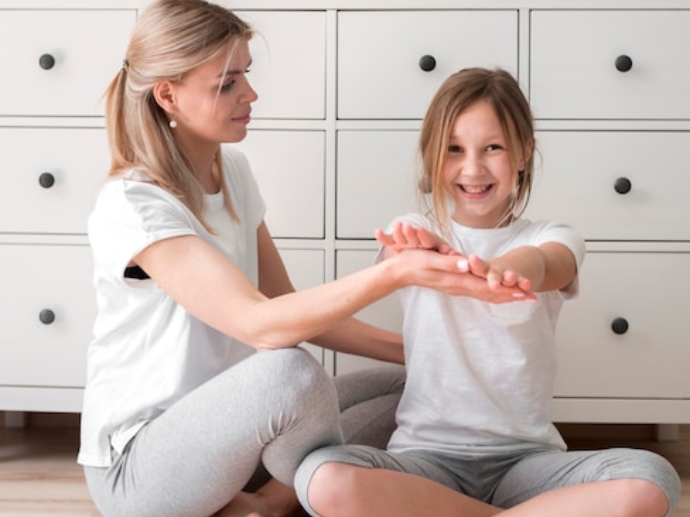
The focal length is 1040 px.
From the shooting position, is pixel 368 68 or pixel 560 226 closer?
pixel 560 226

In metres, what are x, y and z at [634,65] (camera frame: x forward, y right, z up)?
(1.80, 0.50, 0.33)

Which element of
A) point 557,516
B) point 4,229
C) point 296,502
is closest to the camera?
point 557,516

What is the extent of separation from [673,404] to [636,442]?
420 millimetres

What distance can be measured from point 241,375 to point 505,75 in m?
0.60

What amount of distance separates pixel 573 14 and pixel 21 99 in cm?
98

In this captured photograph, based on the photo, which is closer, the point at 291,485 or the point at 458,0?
the point at 291,485

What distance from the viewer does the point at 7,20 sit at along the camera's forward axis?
1.82m

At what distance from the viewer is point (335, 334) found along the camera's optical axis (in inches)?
67.8

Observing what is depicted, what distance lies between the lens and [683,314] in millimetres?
1820

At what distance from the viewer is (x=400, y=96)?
181 cm

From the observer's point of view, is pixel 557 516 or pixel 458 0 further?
pixel 458 0

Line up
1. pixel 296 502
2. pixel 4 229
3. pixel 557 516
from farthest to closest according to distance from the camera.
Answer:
pixel 4 229
pixel 296 502
pixel 557 516

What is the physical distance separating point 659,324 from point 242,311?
84 centimetres

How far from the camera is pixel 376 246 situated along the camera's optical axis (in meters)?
1.82

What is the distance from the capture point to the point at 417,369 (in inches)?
58.9

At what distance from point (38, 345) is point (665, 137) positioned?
1164 mm

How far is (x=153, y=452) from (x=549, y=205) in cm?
82

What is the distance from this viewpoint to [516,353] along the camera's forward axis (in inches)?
57.6

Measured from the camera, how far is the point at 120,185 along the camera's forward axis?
143 cm

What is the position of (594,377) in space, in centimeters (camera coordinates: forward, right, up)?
(184, 44, -21)

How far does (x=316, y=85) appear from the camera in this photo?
5.97 ft

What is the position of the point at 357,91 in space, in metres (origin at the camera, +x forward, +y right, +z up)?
(1.81, 0.02, 0.29)
